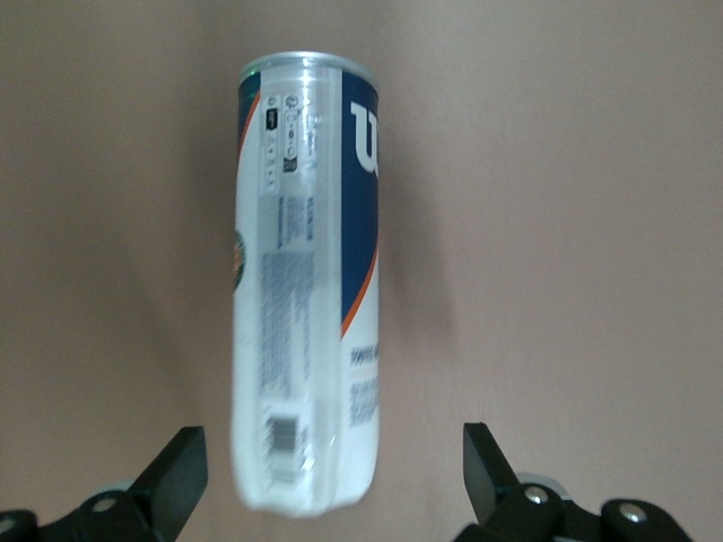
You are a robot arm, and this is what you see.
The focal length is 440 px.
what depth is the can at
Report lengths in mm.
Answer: 166mm or so.
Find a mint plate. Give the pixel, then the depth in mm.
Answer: I can't spot any mint plate.
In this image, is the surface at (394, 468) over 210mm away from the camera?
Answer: yep
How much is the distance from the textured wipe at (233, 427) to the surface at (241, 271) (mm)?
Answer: I can't spot any textured wipe.
